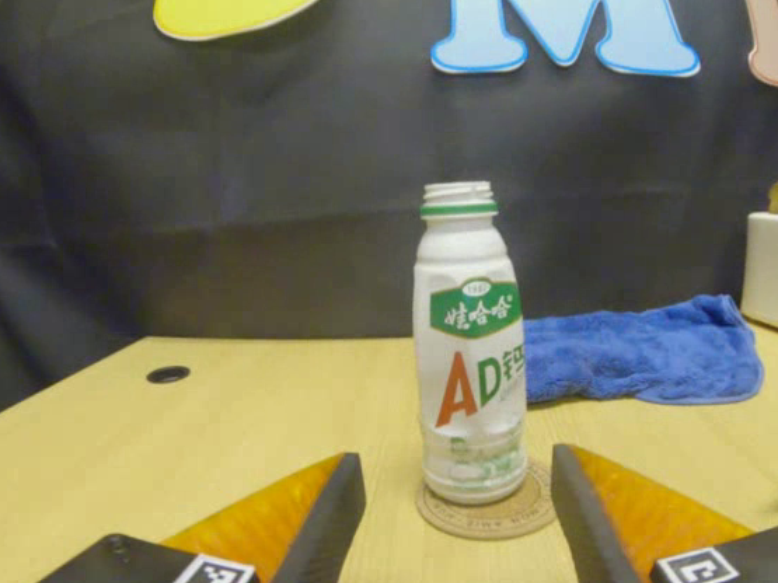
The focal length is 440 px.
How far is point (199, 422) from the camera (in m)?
0.338
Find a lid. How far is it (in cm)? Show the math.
Pixel: (453, 196)
Edge pixels: (422, 200), (493, 197)
Span in the image = √((493 − 422)² + (200 − 197)²) = 71 px
Actual span ≈ 3.5 cm
Depth = focal length × actual span / span in the image = 440 × 3.5 / 71 = 21.7 cm
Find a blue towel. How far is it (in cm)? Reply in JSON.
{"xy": [672, 355], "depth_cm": 38.4}
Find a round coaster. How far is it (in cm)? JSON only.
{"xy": [522, 512], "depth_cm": 21.6}
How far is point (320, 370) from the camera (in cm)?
46.9
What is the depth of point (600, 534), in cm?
8.0
